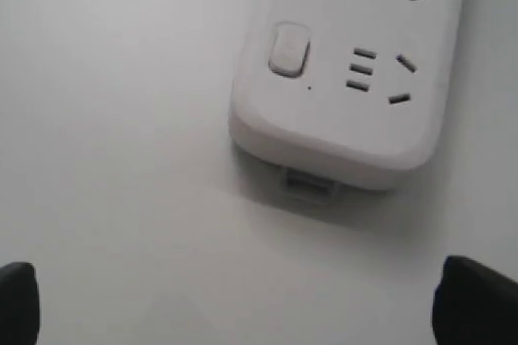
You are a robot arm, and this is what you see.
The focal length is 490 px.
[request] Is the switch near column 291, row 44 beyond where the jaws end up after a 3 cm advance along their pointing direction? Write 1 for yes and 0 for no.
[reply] 1
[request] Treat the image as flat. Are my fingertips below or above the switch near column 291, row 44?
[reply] below
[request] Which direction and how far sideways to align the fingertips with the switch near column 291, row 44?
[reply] 1.7 cm to the right
